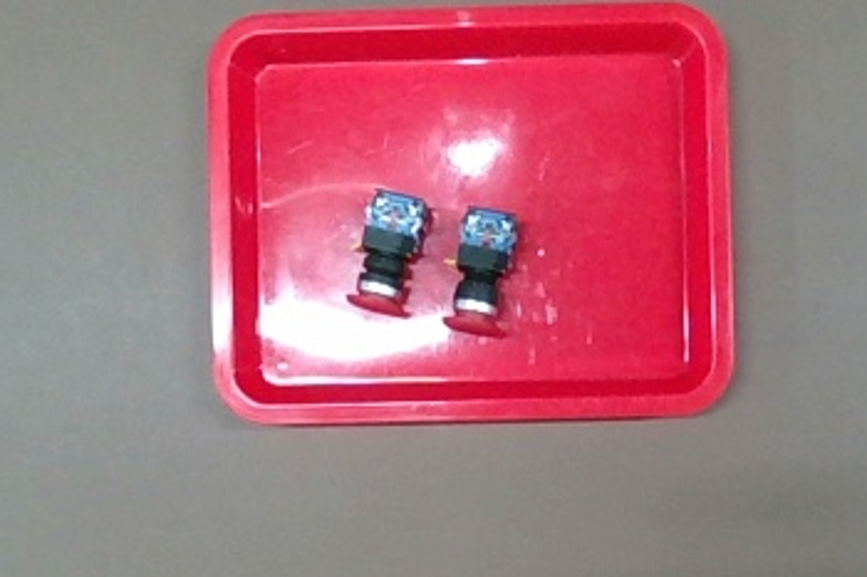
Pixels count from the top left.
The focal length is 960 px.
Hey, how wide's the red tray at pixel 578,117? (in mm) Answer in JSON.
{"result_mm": 333}
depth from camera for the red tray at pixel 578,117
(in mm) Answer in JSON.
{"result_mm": 641}
